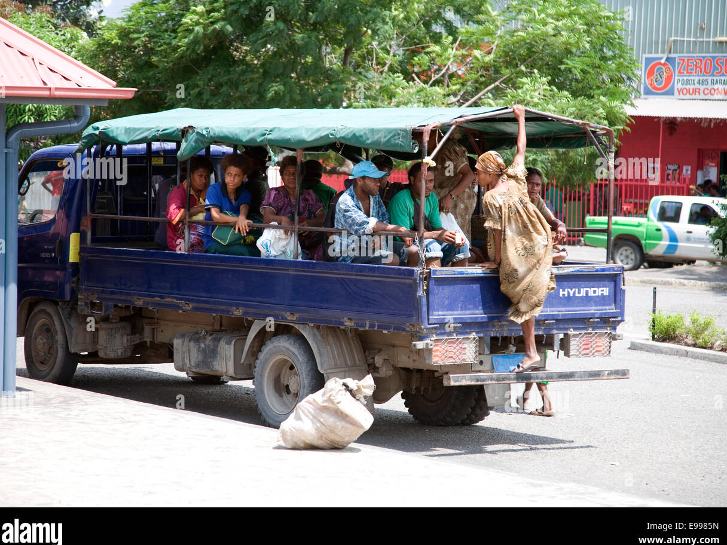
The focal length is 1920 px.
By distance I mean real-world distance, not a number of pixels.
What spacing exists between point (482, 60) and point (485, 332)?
78.2 ft

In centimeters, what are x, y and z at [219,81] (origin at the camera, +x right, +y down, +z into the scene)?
(-253, -336, 3384)

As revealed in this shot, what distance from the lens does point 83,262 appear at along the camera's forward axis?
19.1 metres

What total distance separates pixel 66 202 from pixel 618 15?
24.0 m

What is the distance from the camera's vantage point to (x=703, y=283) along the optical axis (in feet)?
133

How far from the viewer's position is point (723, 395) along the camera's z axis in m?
20.0

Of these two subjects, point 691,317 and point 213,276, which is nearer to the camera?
point 213,276

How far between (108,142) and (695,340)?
9.77 meters

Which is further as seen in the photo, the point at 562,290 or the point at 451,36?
the point at 451,36

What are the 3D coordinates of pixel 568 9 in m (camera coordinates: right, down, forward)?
(4.01, -5.14, 37.67)

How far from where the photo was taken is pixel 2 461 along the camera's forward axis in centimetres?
1192

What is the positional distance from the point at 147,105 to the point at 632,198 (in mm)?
19550

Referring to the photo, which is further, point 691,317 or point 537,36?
point 537,36

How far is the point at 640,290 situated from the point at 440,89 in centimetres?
602

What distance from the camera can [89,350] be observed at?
1949cm

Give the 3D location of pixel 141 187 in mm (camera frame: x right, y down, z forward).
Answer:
(-2374, -904, 20576)

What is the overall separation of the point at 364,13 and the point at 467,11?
27.1 ft

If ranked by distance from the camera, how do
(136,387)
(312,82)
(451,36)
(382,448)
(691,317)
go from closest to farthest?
(382,448), (136,387), (691,317), (312,82), (451,36)

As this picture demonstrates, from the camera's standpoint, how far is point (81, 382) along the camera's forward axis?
69.5ft

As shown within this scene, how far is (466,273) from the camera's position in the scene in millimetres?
14392

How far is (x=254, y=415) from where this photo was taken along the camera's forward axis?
17.8 meters

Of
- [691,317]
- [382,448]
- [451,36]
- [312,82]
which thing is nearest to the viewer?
[382,448]

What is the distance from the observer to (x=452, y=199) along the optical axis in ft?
58.7
